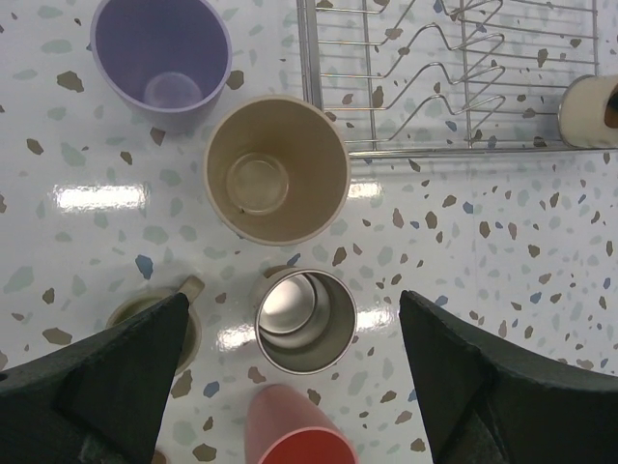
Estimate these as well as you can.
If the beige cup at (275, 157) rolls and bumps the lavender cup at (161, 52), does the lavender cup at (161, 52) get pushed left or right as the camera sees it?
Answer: left
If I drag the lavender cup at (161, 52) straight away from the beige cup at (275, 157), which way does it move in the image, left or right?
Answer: left
